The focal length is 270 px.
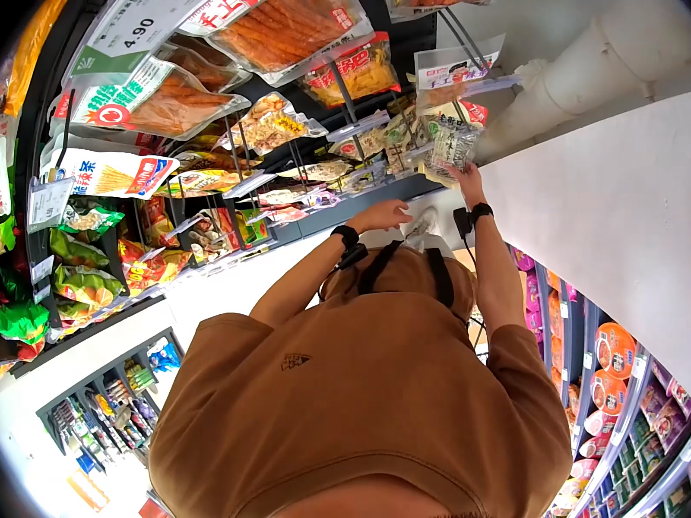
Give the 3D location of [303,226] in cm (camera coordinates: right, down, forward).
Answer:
(-22.2, -17.5, 141.1)

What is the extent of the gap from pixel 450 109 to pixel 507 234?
41.0 centimetres

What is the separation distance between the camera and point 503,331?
0.31 metres

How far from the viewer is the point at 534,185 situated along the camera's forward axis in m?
0.40

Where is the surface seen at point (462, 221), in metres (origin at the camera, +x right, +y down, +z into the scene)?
(0.263, -0.084, 0.557)

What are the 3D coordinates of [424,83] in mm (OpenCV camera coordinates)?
(123, -288, 353)

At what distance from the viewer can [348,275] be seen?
551 millimetres

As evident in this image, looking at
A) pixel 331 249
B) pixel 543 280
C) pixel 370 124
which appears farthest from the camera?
pixel 543 280

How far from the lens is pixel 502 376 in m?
0.26

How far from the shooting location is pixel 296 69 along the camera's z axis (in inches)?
11.00

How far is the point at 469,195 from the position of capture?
1.860 ft

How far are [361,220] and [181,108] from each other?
1.270ft

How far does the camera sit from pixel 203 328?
337 mm

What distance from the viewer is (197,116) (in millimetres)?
284

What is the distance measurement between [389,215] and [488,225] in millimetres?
213

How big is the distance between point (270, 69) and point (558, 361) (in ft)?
4.50

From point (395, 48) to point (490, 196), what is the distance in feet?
1.67

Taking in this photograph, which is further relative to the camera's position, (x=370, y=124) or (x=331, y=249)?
(x=331, y=249)

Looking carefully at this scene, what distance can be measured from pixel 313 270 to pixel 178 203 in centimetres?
58.4

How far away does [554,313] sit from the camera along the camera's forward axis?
0.84m

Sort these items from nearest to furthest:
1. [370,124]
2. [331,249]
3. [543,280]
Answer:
[370,124]
[331,249]
[543,280]
